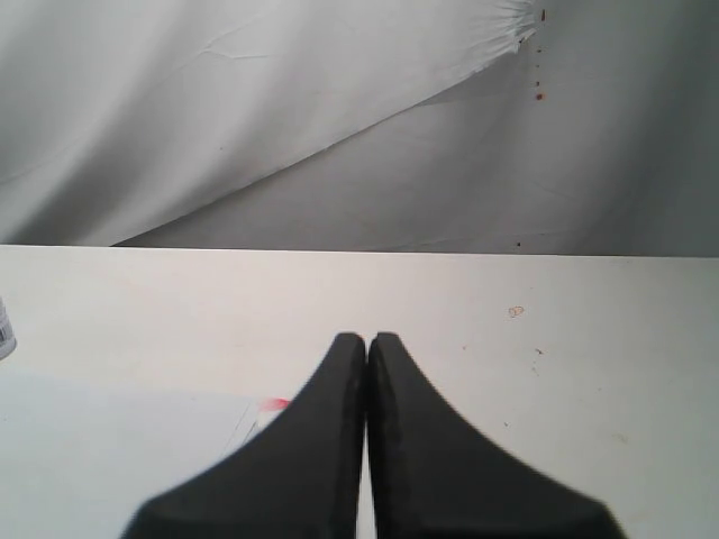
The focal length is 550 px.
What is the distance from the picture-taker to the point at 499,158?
884mm

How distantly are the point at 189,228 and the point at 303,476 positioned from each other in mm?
1045

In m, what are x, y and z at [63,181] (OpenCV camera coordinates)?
(-0.544, -0.122, 1.031)

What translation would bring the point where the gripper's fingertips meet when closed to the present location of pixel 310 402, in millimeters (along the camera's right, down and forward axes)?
(-9, -10, -34)

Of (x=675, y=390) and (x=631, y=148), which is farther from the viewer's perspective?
(x=631, y=148)

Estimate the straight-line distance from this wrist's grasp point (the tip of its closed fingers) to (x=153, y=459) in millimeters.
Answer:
334

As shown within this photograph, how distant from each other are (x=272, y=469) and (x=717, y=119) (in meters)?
0.92

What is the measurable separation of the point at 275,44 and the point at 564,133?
0.46 m

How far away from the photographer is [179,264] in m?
0.71

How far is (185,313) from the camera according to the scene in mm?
593

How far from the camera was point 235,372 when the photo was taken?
0.49 meters

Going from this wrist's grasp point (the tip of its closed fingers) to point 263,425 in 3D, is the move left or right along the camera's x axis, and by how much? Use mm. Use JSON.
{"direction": "left", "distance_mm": 74}

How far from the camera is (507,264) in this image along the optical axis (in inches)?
24.94

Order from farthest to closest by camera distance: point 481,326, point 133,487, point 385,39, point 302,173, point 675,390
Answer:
1. point 302,173
2. point 385,39
3. point 481,326
4. point 675,390
5. point 133,487

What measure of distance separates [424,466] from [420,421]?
0.045 ft

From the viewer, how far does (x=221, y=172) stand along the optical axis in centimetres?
97.6

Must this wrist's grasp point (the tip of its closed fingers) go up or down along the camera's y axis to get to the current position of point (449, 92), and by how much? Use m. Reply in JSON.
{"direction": "up", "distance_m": 0.272}

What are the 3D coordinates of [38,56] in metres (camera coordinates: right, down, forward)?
(-0.537, -0.321, 0.939)

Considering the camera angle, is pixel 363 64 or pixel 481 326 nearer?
pixel 481 326

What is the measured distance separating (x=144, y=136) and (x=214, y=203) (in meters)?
0.16

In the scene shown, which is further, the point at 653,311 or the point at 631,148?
the point at 631,148

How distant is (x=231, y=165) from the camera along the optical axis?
38.13 inches

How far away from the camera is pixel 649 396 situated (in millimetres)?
423

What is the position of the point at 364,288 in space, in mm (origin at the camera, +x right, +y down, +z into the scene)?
(7, 45, 614)

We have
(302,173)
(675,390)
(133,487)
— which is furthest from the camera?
(302,173)

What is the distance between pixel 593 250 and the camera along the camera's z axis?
0.92 metres

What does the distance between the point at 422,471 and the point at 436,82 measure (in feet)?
2.74
